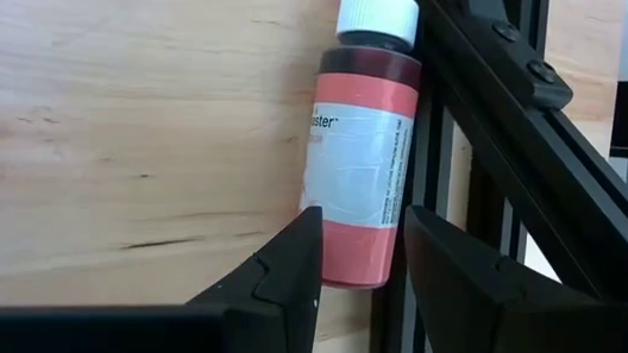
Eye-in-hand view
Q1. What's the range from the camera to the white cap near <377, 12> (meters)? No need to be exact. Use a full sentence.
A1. The distance between the lens and the white cap near <377, 12> is 0.13m.

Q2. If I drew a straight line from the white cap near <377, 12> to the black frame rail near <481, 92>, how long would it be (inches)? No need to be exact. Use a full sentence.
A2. Taking depth into account, the white cap near <377, 12> and the black frame rail near <481, 92> are 2in apart.

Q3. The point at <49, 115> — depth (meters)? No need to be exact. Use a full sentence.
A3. From the viewpoint of this photo, the point at <49, 115> is 0.12m away.

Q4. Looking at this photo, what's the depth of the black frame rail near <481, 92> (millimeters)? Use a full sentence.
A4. The camera is separated from the black frame rail near <481, 92> by 118mm.

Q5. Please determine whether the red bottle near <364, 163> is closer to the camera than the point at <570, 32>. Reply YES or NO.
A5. YES

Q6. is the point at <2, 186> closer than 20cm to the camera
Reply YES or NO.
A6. YES

